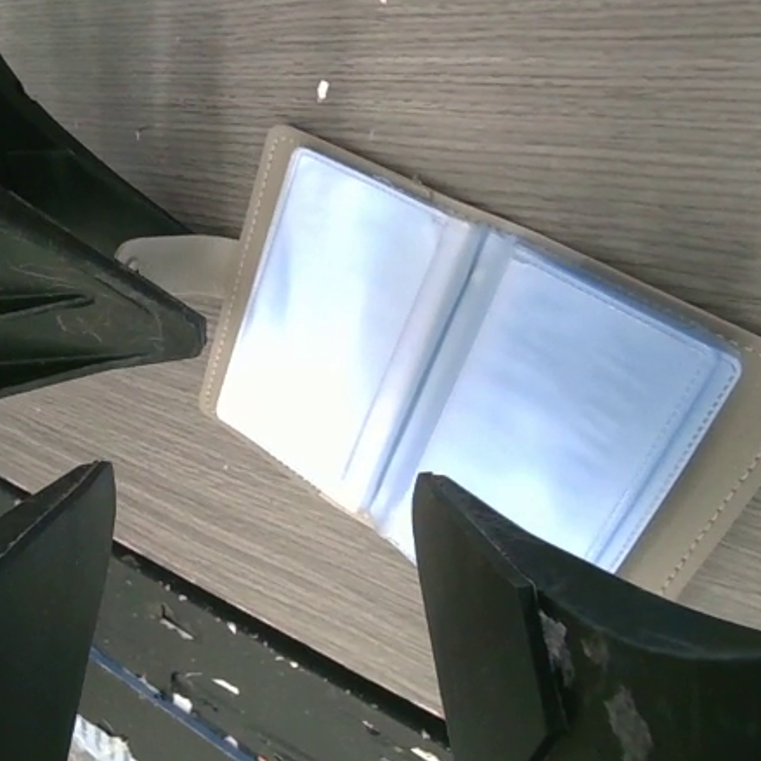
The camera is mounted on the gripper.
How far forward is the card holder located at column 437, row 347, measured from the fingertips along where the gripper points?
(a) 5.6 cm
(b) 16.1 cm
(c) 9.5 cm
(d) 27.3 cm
(a) 5.6 cm
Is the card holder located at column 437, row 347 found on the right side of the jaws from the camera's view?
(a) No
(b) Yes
(b) Yes
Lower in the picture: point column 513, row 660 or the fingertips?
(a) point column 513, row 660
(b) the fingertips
(a) point column 513, row 660
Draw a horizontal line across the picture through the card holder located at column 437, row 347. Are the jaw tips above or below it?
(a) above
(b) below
(b) below
